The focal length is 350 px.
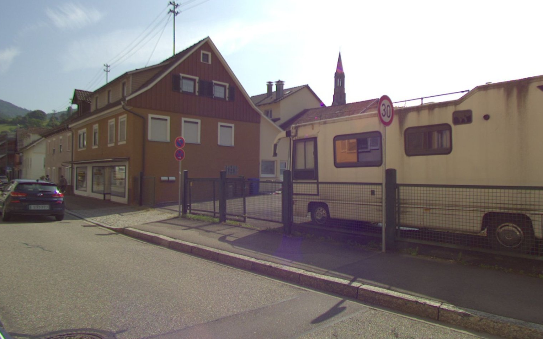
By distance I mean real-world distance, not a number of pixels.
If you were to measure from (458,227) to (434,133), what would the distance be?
192 cm

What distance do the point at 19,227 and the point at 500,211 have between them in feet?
42.4

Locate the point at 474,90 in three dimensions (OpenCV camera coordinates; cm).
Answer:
(391, -147, 664)

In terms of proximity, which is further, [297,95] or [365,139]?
[297,95]

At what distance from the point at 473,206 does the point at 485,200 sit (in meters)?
0.23

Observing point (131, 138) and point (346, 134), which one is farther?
point (131, 138)

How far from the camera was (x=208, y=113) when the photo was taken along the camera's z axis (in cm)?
2161

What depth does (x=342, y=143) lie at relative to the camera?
9.00 m

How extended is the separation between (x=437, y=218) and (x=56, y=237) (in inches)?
368

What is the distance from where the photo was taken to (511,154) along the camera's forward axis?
20.5 feet

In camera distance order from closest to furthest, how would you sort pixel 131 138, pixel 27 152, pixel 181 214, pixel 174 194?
pixel 181 214 → pixel 131 138 → pixel 174 194 → pixel 27 152

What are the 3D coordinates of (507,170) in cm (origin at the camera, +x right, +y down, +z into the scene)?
(431, 1, 629)

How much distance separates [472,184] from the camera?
21.7 feet

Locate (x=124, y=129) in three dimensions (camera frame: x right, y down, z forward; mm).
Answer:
(-7972, -2126, 19576)

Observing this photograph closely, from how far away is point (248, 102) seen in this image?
2355 cm

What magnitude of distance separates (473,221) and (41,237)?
401 inches

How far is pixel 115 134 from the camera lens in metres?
20.6

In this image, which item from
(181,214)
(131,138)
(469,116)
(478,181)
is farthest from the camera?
(131,138)

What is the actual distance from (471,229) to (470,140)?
66.2 inches

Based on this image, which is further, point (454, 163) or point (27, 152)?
point (27, 152)

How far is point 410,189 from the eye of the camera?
7574mm

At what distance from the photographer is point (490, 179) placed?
6518 mm

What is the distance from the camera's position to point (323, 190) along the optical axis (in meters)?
9.50
